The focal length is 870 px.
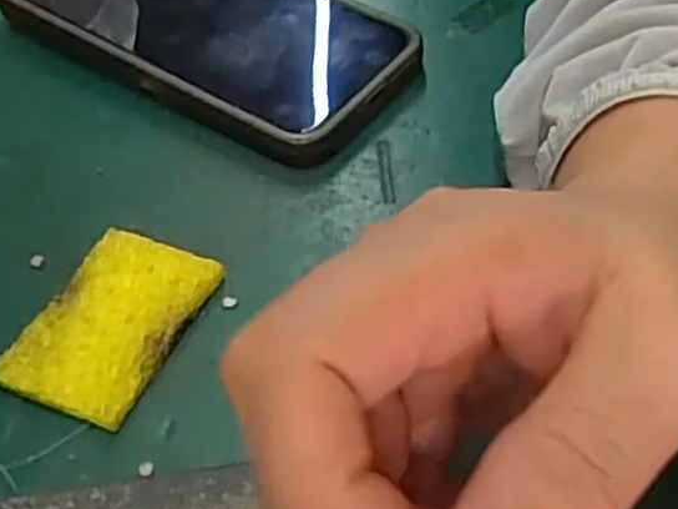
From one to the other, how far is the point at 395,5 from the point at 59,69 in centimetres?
13.2

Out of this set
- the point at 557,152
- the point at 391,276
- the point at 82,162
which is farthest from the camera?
the point at 82,162

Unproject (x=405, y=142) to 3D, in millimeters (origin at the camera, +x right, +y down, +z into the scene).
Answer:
(23, -39, 299)

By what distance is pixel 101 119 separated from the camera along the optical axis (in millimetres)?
316

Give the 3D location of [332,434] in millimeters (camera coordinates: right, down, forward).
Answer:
(-1, 25, 122)

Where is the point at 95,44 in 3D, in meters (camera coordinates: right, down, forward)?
(-0.088, -0.076, 0.320)

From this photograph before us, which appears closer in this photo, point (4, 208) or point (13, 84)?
point (4, 208)

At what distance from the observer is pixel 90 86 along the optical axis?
327 millimetres

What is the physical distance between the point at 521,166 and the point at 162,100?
13.0 centimetres

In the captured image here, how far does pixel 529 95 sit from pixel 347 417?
0.159 meters

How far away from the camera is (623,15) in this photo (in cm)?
23.4

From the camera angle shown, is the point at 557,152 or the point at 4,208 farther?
the point at 4,208

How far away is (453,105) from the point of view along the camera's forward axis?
0.312 metres

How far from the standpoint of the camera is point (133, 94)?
1.047 ft

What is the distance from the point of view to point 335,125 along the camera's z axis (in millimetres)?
289

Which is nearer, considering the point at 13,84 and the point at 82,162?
the point at 82,162

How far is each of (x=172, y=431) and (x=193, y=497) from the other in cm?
2.8

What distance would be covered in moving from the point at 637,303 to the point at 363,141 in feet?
0.550

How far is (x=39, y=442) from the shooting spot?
0.233m

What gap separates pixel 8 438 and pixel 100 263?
54 millimetres

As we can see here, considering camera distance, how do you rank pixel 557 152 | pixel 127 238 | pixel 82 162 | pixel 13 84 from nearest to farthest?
pixel 557 152 < pixel 127 238 < pixel 82 162 < pixel 13 84

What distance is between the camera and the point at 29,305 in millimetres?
262

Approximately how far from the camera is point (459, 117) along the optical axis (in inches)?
12.09
